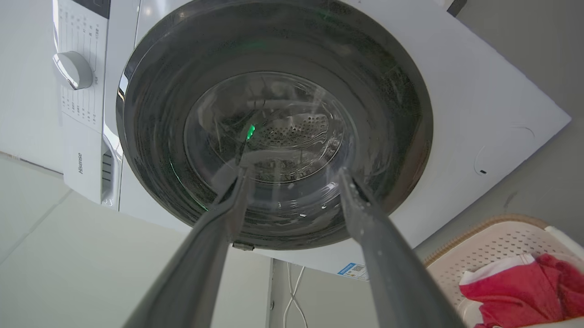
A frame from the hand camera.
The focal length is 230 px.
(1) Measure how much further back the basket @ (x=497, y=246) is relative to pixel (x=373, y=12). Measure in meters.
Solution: ~0.085 meters
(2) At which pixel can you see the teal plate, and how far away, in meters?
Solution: not in the image
